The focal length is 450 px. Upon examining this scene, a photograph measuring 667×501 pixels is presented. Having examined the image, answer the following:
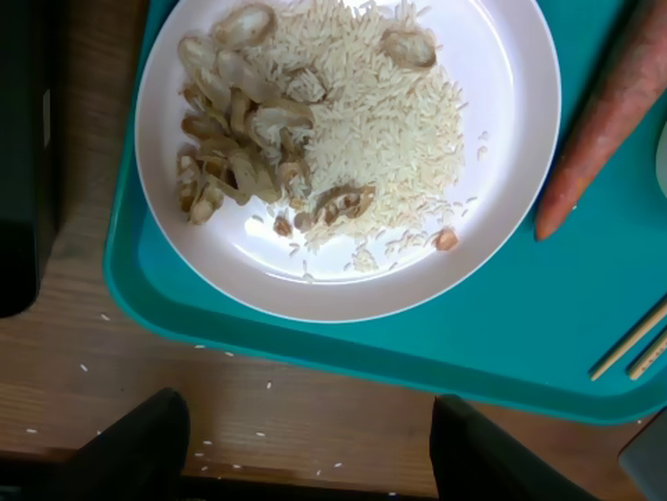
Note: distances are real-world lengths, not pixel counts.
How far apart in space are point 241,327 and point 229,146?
0.12 meters

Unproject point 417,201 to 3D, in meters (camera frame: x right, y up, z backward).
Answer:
(0.043, 0.025, -0.233)

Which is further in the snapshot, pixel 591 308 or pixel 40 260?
pixel 591 308

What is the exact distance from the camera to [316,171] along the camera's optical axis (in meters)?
0.20

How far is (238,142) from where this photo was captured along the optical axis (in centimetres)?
19.4

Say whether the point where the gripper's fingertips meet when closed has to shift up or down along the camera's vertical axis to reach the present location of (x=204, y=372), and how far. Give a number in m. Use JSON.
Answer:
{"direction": "down", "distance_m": 0.046}

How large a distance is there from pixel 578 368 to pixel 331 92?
28.1cm

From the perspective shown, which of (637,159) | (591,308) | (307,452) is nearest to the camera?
(637,159)

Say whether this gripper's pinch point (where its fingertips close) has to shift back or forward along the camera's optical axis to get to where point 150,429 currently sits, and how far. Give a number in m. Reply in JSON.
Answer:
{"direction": "back", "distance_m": 0.022}

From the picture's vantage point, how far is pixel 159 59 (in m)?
0.17

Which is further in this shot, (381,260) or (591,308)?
(591,308)

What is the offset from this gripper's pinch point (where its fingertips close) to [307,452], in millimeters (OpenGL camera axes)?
(-15, -127, -263)

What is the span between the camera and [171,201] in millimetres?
208

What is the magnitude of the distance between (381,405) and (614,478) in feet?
0.90

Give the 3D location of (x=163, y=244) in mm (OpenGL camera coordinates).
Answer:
(-90, 3, -234)

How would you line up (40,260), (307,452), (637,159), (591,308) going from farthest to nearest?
(307,452) → (591,308) → (637,159) → (40,260)

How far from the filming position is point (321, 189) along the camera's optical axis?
213mm

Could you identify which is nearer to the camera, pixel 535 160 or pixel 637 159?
pixel 535 160

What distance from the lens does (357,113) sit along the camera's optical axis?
7.55 inches

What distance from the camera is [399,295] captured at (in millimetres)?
255

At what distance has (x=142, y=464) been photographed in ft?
0.23

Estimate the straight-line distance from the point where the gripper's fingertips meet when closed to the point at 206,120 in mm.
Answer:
141

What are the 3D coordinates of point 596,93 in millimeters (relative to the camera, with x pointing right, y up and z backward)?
(119, 71, -209)

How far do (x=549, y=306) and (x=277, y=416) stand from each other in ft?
0.67

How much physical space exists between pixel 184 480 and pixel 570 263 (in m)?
0.33

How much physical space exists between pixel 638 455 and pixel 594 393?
9.7 centimetres

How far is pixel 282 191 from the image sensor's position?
21.3 cm
